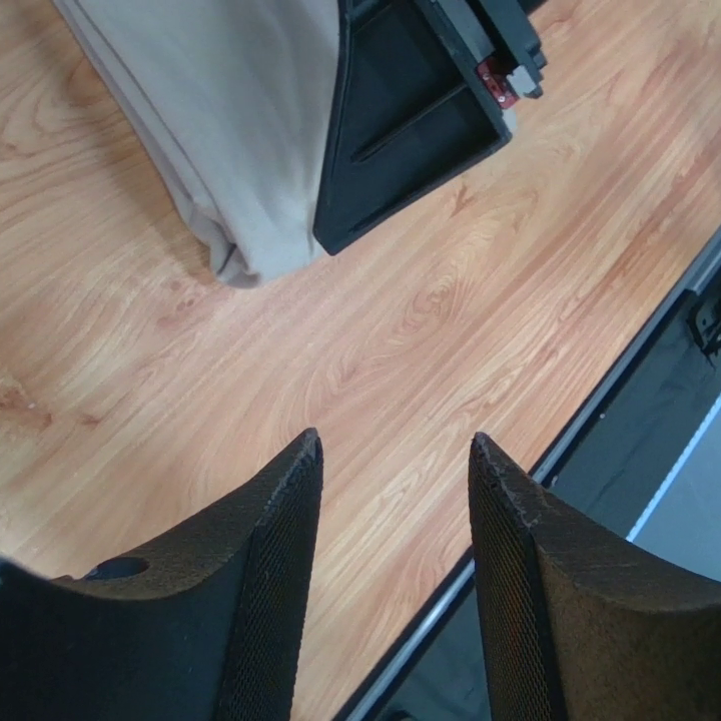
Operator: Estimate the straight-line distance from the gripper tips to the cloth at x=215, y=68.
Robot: 248 mm
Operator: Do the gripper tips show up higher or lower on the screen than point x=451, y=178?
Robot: lower
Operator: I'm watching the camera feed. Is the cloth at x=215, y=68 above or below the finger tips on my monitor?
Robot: above
